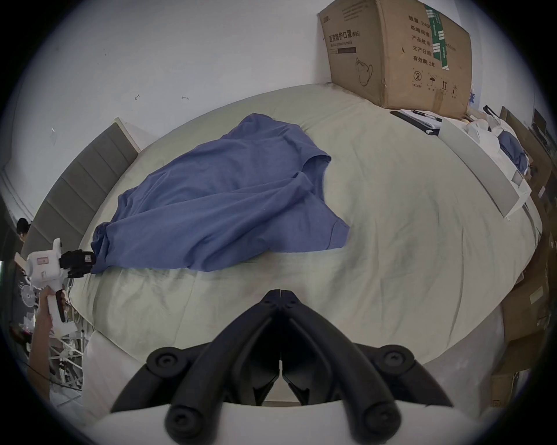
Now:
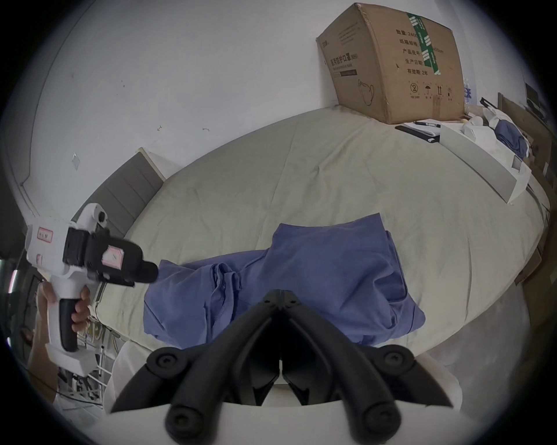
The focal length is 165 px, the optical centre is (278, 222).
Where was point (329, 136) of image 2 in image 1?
[315, 111]
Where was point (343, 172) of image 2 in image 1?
[326, 151]
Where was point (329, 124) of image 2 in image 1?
[317, 99]
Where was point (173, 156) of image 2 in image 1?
[149, 126]
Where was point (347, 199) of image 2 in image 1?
[327, 183]
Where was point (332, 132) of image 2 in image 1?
[319, 107]
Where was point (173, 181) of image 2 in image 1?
[147, 152]
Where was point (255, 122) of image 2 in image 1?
[238, 93]
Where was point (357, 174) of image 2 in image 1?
[342, 156]
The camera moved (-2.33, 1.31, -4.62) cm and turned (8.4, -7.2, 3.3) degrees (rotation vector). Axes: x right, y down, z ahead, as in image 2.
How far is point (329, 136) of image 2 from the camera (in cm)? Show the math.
In image 1: (315, 111)
Lens distortion: too large to triangulate
Depth by eye: about 50.1 cm
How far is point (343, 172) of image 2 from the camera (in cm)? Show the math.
In image 1: (326, 151)
Lens distortion: too large to triangulate
Depth by eye: about 33.6 cm
